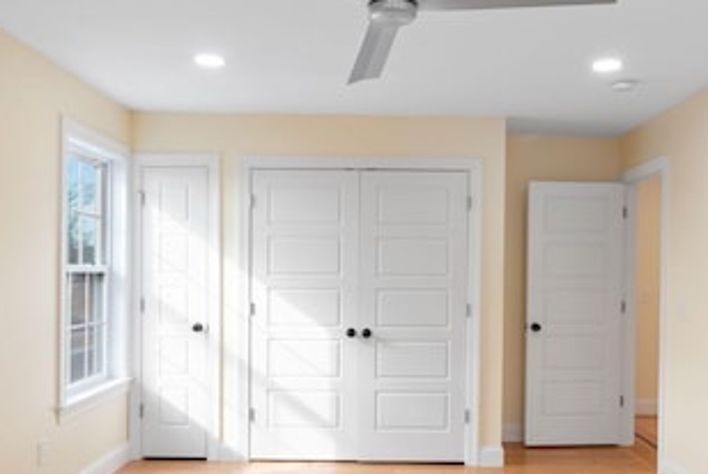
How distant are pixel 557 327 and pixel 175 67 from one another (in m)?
3.34

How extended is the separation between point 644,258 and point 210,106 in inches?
174

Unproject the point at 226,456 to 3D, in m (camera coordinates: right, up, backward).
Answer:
(-0.89, -1.55, -4.93)

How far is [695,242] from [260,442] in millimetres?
3125

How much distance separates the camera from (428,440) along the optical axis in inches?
193

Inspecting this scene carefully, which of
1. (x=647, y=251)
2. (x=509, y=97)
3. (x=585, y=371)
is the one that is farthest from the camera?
(x=647, y=251)

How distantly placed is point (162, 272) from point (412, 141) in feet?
6.41

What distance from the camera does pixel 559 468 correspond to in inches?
189

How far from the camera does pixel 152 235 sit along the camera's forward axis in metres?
5.01

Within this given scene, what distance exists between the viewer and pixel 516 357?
5.56 metres

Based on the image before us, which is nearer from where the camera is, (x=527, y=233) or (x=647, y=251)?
(x=527, y=233)

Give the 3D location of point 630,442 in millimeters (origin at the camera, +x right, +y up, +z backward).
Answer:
(2176, -1619, -5449)

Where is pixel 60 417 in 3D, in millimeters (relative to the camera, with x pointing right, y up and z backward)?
(-1597, -993, -3886)

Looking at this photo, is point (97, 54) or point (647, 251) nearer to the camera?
point (97, 54)

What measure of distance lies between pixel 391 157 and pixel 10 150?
95.4 inches

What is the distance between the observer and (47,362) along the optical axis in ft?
12.3

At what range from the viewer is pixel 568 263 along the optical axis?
5456 millimetres

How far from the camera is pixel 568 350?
5.42 m

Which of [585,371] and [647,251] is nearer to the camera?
[585,371]

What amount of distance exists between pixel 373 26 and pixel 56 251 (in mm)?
2468

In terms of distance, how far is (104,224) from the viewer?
16.1ft

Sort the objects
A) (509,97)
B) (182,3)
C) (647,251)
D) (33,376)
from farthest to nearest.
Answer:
(647,251)
(509,97)
(33,376)
(182,3)

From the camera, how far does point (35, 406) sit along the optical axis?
363 cm
